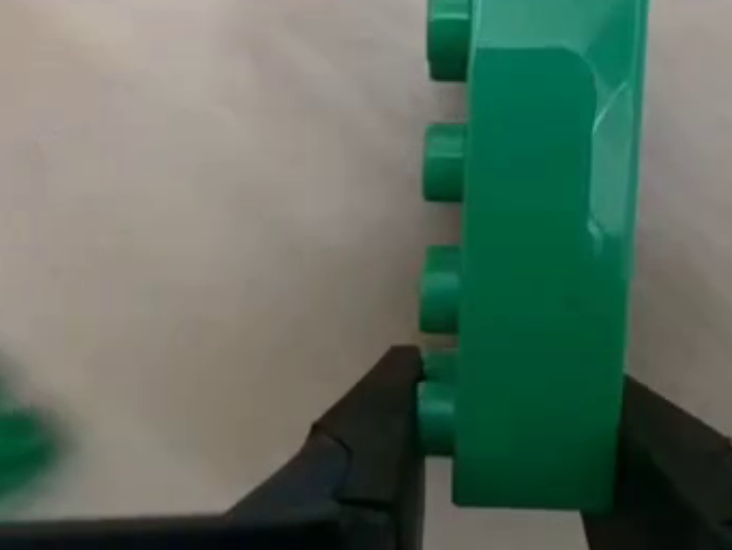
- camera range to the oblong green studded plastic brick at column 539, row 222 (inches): 2.9
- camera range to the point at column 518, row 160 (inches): 2.9
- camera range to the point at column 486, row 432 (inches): 3.1
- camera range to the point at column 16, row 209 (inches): 5.1
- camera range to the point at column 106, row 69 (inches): 4.8
